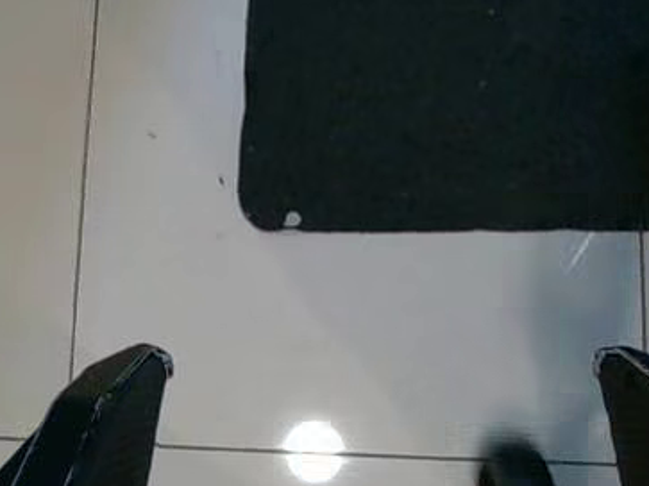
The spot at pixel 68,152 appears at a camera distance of 79.3 centimetres.
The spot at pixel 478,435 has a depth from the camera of 65.2 centimetres.
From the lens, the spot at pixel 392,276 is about 69.0 centimetres away.
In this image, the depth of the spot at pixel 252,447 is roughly 68.6 centimetres.
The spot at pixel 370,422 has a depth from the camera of 67.1 centimetres.
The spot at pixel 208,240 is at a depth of 73.3 centimetres.
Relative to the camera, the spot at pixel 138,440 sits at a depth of 9.8 centimetres.
